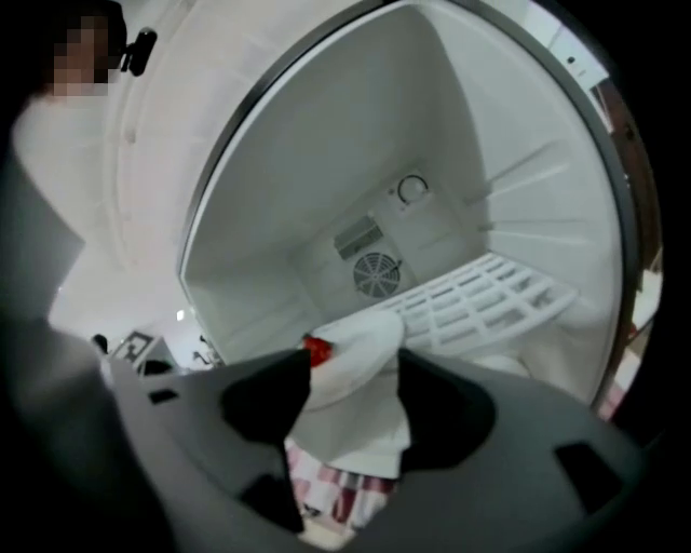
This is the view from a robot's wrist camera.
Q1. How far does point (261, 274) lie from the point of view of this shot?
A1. 28 centimeters.

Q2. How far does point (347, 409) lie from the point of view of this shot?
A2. 28 centimeters.

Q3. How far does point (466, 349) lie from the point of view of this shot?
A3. 10 centimeters.

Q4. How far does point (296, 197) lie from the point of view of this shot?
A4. 17 centimeters.

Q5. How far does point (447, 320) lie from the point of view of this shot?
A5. 12 centimeters.

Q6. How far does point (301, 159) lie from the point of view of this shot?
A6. 12 centimeters.

